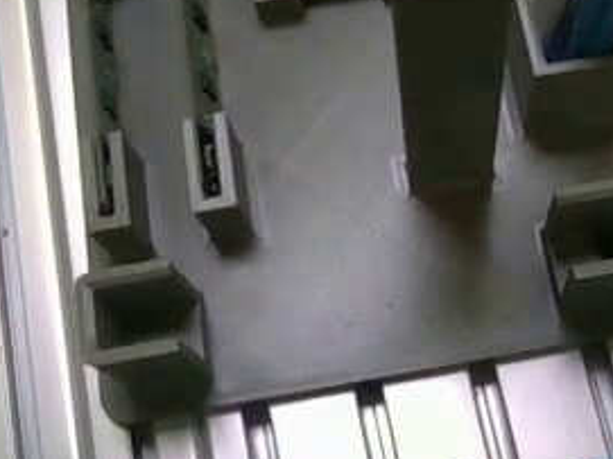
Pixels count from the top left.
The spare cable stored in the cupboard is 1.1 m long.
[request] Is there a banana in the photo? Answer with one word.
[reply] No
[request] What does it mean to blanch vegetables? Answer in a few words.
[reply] Boil briefly, then cool in ice water
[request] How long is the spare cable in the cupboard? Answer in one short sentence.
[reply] The spare cable is 1.1 m long.
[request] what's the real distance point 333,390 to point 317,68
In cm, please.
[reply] 12.1 cm
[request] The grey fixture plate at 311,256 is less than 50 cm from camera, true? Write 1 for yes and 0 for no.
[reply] 1
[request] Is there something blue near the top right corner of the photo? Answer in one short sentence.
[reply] Yes, there is something blue near the top right corner.
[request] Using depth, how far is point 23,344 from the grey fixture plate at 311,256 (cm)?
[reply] 10.7 cm
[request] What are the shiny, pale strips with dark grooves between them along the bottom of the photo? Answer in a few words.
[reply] Metal strips with slots between them
